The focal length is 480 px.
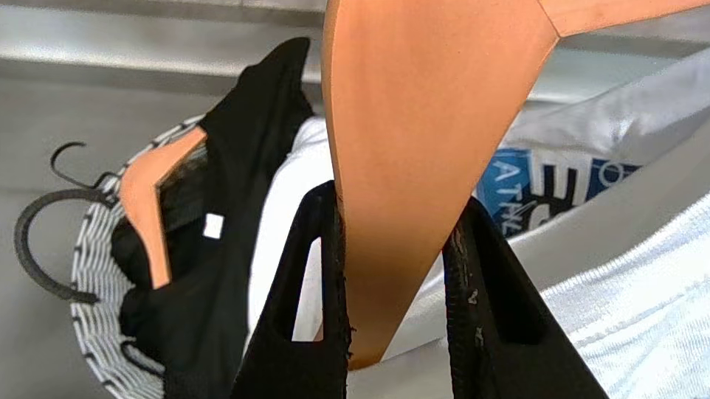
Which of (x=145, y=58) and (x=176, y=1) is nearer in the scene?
(x=176, y=1)

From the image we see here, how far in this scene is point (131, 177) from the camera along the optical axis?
54.2 centimetres

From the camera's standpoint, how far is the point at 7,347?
2.646 feet

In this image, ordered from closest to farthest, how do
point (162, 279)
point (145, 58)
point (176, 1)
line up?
point (162, 279) → point (176, 1) → point (145, 58)

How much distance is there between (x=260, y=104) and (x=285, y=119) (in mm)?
32

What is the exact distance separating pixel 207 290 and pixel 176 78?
0.57 meters

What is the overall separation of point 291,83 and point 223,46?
35.7cm

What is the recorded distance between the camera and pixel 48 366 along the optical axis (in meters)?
0.80

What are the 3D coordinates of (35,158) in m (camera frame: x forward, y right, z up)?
(0.928, -0.622, 0.080)

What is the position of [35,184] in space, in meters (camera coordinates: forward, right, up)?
(0.908, -0.610, 0.028)

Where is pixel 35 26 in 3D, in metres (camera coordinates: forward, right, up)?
(0.850, -0.567, 0.306)

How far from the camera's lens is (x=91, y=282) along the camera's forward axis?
1.759 ft

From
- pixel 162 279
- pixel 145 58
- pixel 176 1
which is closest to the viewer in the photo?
pixel 162 279

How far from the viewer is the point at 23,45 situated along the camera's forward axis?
897 millimetres

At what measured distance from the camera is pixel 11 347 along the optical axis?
0.81 m

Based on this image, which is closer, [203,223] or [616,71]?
[203,223]

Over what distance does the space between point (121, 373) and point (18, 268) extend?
1.633 ft

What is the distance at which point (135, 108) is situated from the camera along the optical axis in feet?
3.15

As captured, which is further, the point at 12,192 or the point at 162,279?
the point at 12,192

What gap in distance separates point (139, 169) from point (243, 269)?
0.560 feet

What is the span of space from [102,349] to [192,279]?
12.6 centimetres

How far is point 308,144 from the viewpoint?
512mm

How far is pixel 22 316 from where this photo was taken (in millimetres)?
824
